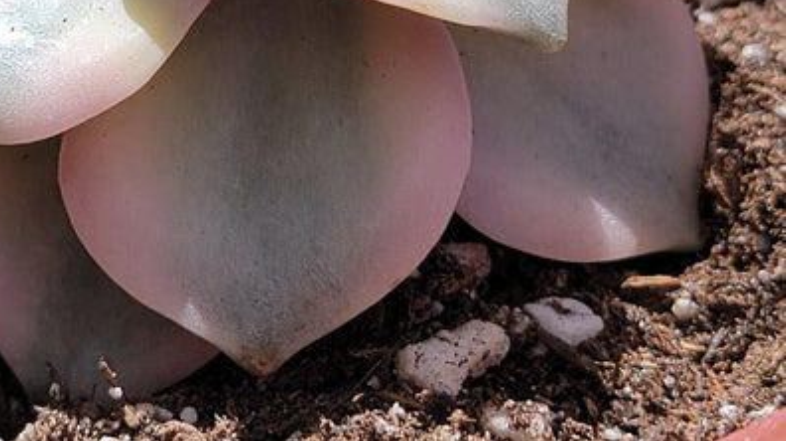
Is the width of the thick fleshy leaf at (274, 165) above 0.4 inches?
(A) Yes (B) No
=> A
Depth of the thick fleshy leaf at (274, 165) from the viewer?
(A) 11.6 inches (B) 5.7 inches (C) 4.0 inches (D) 8.1 inches
=> B
how far apart the thick fleshy leaf at (274, 165) and the small pebble in soil at (453, 356)
(A) 0.7 inches (B) 1.3 inches
=> A
